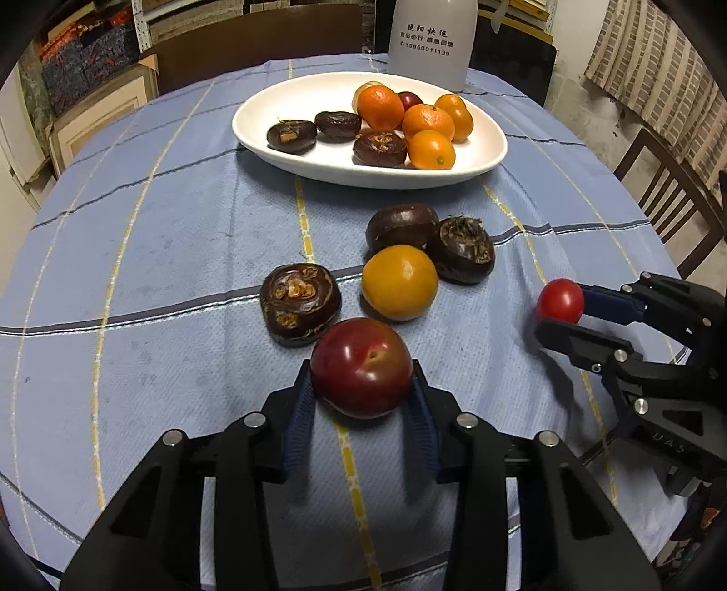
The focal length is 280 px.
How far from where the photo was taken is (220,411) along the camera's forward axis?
117 millimetres

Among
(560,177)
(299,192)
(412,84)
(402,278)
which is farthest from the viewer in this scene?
(412,84)

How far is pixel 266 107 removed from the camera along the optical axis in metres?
0.230

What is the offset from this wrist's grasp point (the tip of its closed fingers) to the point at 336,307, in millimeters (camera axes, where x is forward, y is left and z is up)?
(1, 11, 31)

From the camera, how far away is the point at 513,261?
170 mm

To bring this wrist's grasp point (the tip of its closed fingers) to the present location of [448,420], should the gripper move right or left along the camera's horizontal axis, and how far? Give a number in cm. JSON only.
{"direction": "right", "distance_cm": 2.8}

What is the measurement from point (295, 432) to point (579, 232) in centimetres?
27.5

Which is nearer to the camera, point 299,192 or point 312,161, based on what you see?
point 312,161

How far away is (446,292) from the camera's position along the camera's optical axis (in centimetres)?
15.7

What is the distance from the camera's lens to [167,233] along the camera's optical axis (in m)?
0.172

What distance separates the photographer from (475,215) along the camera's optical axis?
19.1 centimetres

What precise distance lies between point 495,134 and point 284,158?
0.662 ft

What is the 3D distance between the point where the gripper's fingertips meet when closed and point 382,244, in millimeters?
64

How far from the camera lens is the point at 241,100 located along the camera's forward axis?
305mm

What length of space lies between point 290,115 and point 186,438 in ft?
0.978

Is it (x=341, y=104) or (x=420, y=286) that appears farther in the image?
(x=341, y=104)

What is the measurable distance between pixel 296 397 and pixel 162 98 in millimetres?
661

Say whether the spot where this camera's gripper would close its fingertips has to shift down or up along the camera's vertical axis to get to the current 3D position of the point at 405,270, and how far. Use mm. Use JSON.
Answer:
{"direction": "up", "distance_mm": 47}

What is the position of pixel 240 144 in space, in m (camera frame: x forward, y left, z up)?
(0.230, 0.119, 0.154)

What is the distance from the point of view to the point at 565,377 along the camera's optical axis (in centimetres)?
13.0

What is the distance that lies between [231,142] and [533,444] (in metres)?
0.322

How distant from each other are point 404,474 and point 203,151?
1.052 ft

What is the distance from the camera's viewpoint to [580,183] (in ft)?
0.791

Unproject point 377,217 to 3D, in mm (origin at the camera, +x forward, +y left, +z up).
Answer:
(141, -9, 42)

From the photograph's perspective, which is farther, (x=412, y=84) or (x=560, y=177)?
(x=412, y=84)

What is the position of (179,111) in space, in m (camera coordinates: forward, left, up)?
(0.306, 0.294, 0.306)

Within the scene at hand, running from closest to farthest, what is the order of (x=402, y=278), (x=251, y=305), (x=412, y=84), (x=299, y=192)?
(x=402, y=278) < (x=251, y=305) < (x=299, y=192) < (x=412, y=84)
